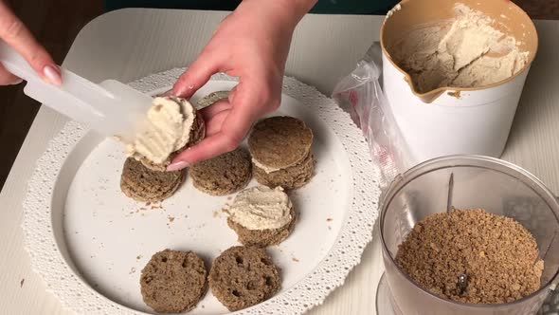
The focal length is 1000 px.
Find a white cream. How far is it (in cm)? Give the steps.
Position in the image: (163, 130)
Edges: (138, 158), (187, 101)
Size in the image = √((187 - 138)² + (158 - 101)²) = 75 px
Actual size ≈ 6.1 cm
Distance from the camera = focal length · actual size / size in the image = 1000 · 6.1 / 75 = 81.3 cm
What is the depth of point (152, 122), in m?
0.813
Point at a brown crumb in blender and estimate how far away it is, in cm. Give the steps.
Position in the image: (472, 256)
Edges: (400, 247), (542, 268)
Size in the image = √((542 - 400)² + (268 - 247)²) = 144 px
Actual size ≈ 10.1 cm
Distance from the camera = focal length · actual size / size in the image = 1000 · 10.1 / 144 = 70.1 cm
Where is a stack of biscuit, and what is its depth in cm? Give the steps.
Position in the image: (281, 152)
Edges: (273, 117), (291, 189)
Size in the image = √((291 - 273)² + (189 - 117)²) = 74 px
Actual size ≈ 6.4 cm
Distance from the camera = focal length · actual size / size in the image = 1000 · 6.4 / 74 = 86.5 cm
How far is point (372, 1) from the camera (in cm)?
101.6
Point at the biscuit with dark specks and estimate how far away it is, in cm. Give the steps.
Position in the image: (243, 277)
Edges: (209, 283), (279, 271)
Size in the image = √((279 - 209)² + (283 - 271)²) = 71 px
Actual size ≈ 5.5 cm
Distance from the camera = focal length · actual size / size in the image = 1000 · 5.5 / 71 = 77.5 cm
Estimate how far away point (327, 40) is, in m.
0.969
